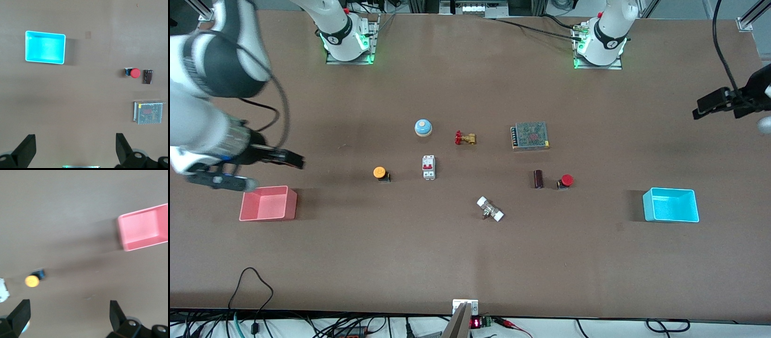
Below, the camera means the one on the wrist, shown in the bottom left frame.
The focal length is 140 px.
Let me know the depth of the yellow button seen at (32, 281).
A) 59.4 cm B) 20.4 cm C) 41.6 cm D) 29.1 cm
C
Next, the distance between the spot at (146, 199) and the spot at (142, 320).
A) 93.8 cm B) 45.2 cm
B
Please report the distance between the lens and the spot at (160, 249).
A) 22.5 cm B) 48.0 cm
B
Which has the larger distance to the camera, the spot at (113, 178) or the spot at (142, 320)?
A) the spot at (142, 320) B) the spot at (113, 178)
A
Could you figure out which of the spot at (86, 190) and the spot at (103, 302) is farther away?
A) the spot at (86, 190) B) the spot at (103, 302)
B
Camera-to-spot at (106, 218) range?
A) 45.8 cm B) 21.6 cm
A
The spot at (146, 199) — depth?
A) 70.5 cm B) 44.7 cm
B
